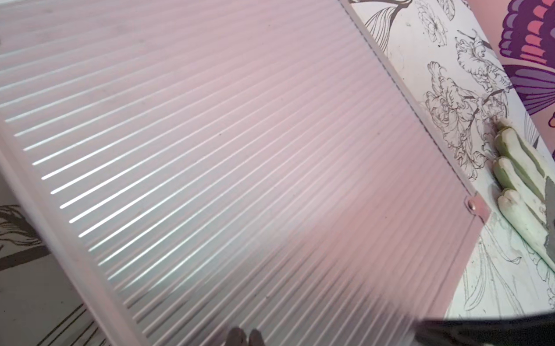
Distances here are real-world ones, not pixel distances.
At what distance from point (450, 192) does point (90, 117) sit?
0.624ft

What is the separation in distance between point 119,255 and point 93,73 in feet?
0.197

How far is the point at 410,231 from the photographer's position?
0.508ft

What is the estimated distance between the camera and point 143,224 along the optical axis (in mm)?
90

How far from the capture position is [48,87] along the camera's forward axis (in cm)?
8.8

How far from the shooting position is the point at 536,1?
480mm

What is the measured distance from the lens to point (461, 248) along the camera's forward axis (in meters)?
0.172

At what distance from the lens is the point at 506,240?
333 mm

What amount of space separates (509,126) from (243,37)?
380 millimetres

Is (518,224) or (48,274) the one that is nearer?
(48,274)

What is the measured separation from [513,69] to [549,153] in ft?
0.441

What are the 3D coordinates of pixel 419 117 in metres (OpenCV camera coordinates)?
(0.087, -0.033, 0.197)

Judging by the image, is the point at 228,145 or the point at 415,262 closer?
the point at 228,145

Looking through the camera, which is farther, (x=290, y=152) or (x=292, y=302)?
(x=290, y=152)

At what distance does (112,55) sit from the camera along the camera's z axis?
0.338 ft

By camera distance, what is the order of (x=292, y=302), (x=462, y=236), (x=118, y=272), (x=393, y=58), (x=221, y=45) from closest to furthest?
(x=118, y=272) < (x=292, y=302) < (x=221, y=45) < (x=462, y=236) < (x=393, y=58)

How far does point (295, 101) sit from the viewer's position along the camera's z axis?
143 millimetres

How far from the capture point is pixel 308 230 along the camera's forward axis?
12.2 cm

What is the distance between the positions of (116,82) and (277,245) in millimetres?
81

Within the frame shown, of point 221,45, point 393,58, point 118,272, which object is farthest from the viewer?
point 393,58

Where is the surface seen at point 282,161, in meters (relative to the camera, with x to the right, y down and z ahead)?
(0.001, -0.005, 0.128)

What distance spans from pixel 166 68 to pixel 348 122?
93mm

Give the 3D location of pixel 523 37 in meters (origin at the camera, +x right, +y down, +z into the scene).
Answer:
(0.371, -0.193, 0.500)
